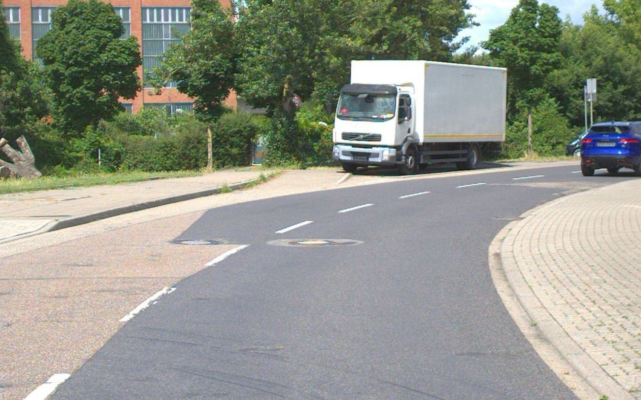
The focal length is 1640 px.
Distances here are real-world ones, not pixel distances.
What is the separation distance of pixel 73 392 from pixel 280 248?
40.0 ft

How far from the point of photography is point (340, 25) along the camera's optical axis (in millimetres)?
52542

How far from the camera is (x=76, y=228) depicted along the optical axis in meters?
26.3

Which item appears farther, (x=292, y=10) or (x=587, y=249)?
(x=292, y=10)

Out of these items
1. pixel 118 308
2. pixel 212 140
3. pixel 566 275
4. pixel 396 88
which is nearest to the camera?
pixel 118 308

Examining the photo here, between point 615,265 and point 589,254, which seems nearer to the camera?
point 615,265

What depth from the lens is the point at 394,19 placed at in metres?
52.3

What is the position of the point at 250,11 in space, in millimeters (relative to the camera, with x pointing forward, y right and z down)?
(55765, -2395, -6382)

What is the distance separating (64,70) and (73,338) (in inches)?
2283

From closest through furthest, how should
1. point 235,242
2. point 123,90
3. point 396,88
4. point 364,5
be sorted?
point 235,242 < point 396,88 < point 364,5 < point 123,90

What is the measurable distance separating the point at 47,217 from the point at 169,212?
147 inches

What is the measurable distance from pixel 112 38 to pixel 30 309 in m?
55.1

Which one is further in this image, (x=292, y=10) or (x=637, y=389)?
(x=292, y=10)

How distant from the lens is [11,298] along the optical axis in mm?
15697

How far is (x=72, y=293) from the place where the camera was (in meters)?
16.1

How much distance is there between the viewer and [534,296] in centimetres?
1586

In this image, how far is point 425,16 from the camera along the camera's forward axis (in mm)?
57282

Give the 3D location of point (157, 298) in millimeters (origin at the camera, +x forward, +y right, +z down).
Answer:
(15422, -1533, 917)

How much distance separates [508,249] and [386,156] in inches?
1086

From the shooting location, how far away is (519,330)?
1327cm

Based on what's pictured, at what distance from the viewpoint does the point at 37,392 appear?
10030 mm

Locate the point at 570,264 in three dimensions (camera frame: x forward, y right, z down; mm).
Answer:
(19376, 2935, 758)

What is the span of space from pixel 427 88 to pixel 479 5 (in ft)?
25.8
